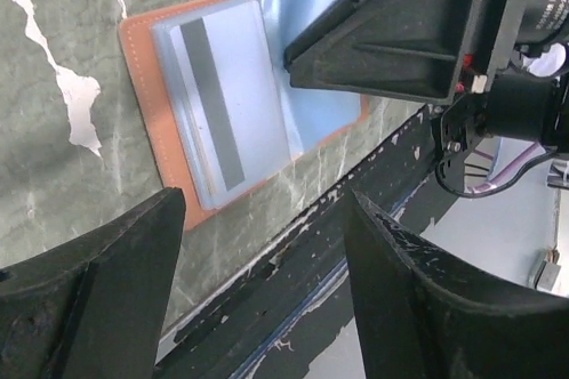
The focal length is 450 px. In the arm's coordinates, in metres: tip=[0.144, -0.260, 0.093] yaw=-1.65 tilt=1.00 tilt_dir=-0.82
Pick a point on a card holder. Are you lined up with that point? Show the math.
Card holder: at (141, 51)
Where the gripper would land if lowered straight down: (152, 161)
Offset right in the picture ≈ -0.003 m
Offset up in the picture ≈ 0.050 m
Picture right, in the arm's axes = (cos(yaw), sin(yaw)) = (cos(-1.65), sin(-1.65)) = (-0.079, -0.997)
Picture up, in the arm's axes = (-sin(yaw), cos(yaw)) = (0.997, -0.079)
Move = offset right × picture right + offset up × picture up = -0.003 × (-0.079, -0.997) + 0.050 × (0.997, -0.079) = (0.050, -0.001) m
New position = tip + move = (0.144, -0.260) + (0.050, -0.001) = (0.194, -0.261) m
Distance to move = √(0.050² + (-0.001)²) = 0.050 m
Lined up (within 0.02 m)? 0.050 ≥ 0.02, so no
